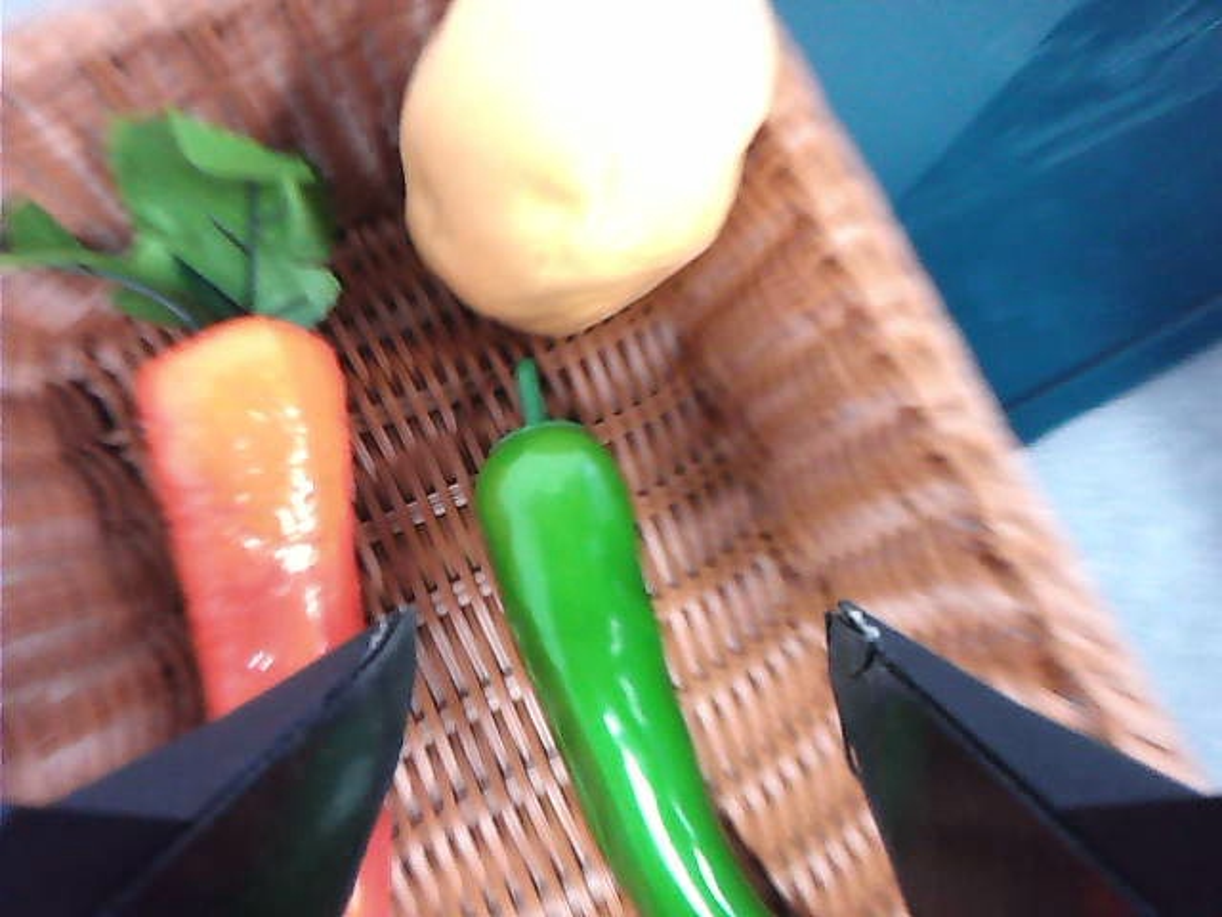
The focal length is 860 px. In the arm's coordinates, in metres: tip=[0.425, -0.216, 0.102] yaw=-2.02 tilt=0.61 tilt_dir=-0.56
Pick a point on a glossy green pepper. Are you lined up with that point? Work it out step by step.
Glossy green pepper: pixel (585, 650)
Spot straight below the gripper: (608, 646)
Error right in the image ≈ -0.004 m
Error up in the image ≈ 0.000 m
Image right, in the arm's axes = (cos(yaw), sin(yaw)) = (cos(-2.02), sin(-2.02)) = (-0.434, -0.901)
Image up, in the arm's axes = (-sin(yaw), cos(yaw)) = (0.901, -0.434)
Move = error right × image right + error up × image up = -0.004 × (-0.434, -0.901) + 0.000 × (0.901, -0.434) = (0.002, 0.004) m
Goal = tip + move = (0.425, -0.216) + (0.002, 0.004) = (0.427, -0.212) m
Length of the move = √(0.002² + 0.004²) = 0.004 m
Lined up (within 0.02 m)? 0.004 < 0.02, so yes
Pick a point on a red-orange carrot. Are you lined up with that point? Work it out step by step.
Red-orange carrot: pixel (251, 478)
Spot straight below the gripper: (608, 646)
Error right in the image ≈ -0.071 m
Error up in the image ≈ 0.034 m
Image right, in the arm's axes = (cos(yaw), sin(yaw)) = (cos(-2.02), sin(-2.02)) = (-0.434, -0.901)
Image up, in the arm's axes = (-sin(yaw), cos(yaw)) = (0.901, -0.434)
Move = error right × image right + error up × image up = -0.071 × (-0.434, -0.901) + 0.034 × (0.901, -0.434) = (0.061, 0.049) m
Goal = tip + move = (0.425, -0.216) + (0.061, 0.049) = (0.486, -0.167) m
Length of the move = √(0.061² + 0.049²) = 0.078 m
Lined up (within 0.02 m)? 0.078 ≥ 0.02, so no
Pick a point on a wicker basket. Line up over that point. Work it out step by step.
Wicker basket: pixel (841, 421)
Spot straight below the gripper: (608, 646)
Error right in the image ≈ 0.051 m
Error up in the image ≈ 0.048 m
Image right, in the arm's axes = (cos(yaw), sin(yaw)) = (cos(-2.02), sin(-2.02)) = (-0.434, -0.901)
Image up, in the arm's axes = (-sin(yaw), cos(yaw)) = (0.901, -0.434)
Move = error right × image right + error up × image up = 0.051 × (-0.434, -0.901) + 0.048 × (0.901, -0.434) = (0.021, -0.067) m
Goal = tip + move = (0.425, -0.216) + (0.021, -0.067) = (0.446, -0.283) m
Length of the move = √(0.021² + (-0.067)²) = 0.070 m
Lined up already (within 0.02 m)? 0.070 ≥ 0.02, so no
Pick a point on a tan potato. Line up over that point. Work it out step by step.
Tan potato: pixel (571, 144)
Spot straight below the gripper: (608, 646)
Error right in the image ≈ -0.009 m
Error up in the image ≈ 0.087 m
Image right, in the arm's axes = (cos(yaw), sin(yaw)) = (cos(-2.02), sin(-2.02)) = (-0.434, -0.901)
Image up, in the arm's axes = (-sin(yaw), cos(yaw)) = (0.901, -0.434)
Move = error right × image right + error up × image up = -0.009 × (-0.434, -0.901) + 0.087 × (0.901, -0.434) = (0.082, -0.030) m
Goal = tip + move = (0.425, -0.216) + (0.082, -0.030) = (0.507, -0.246) m
Length of the move = √(0.082² + (-0.030)²) = 0.087 m
Lined up already (within 0.02 m)? 0.087 ≥ 0.02, so no
